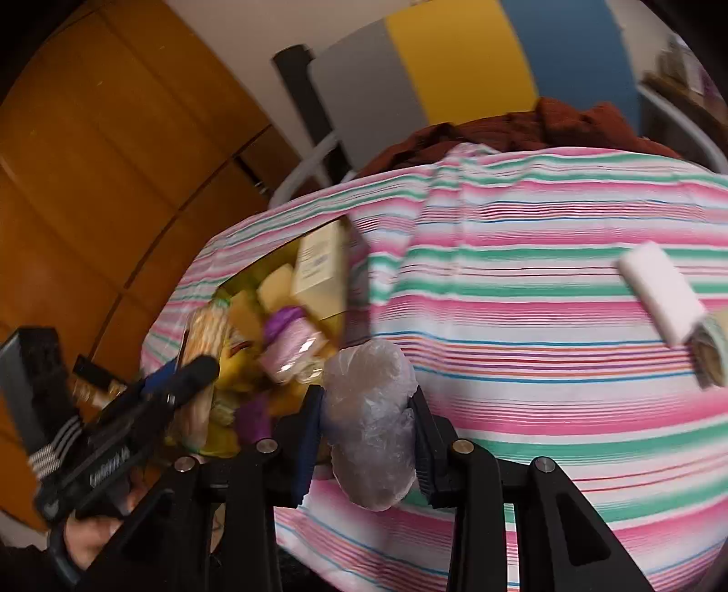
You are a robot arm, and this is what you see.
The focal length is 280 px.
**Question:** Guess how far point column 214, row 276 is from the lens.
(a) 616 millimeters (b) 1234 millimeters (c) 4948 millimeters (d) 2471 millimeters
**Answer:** (a) 616 millimeters

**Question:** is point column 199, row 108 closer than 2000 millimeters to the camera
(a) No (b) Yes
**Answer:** (b) Yes

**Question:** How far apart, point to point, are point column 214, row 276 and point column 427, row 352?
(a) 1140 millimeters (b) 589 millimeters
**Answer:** (b) 589 millimeters

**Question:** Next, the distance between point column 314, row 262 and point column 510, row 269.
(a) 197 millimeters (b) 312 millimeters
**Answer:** (a) 197 millimeters

